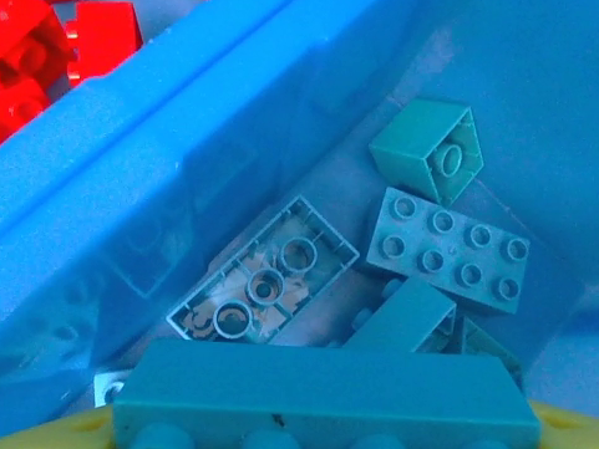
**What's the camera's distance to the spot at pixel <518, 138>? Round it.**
0.18 meters

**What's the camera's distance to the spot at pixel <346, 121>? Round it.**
0.18 meters

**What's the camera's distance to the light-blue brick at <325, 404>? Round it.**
0.07 meters

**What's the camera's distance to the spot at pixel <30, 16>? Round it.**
0.17 meters

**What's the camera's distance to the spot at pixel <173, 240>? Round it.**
0.12 meters

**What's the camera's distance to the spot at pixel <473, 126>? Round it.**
0.19 meters

